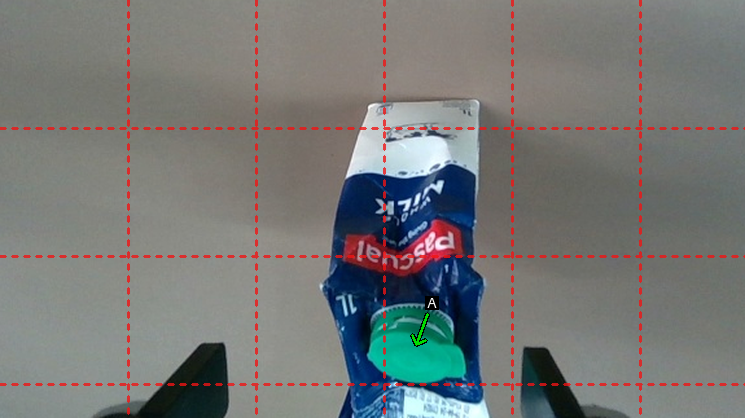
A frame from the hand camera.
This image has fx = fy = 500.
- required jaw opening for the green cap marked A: 1.2 inches
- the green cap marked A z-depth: 6.7 inches
